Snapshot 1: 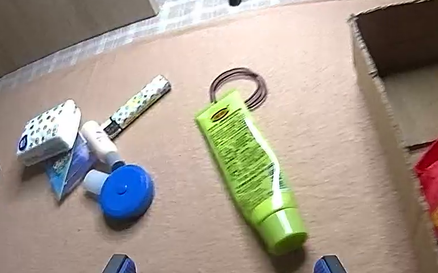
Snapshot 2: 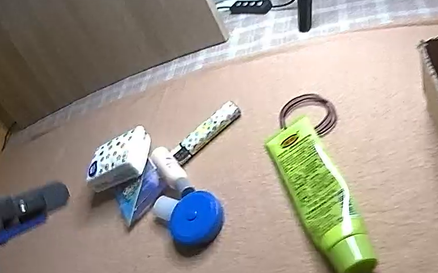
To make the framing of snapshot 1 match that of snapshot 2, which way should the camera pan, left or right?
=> Left
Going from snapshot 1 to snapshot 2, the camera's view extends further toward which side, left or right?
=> Left
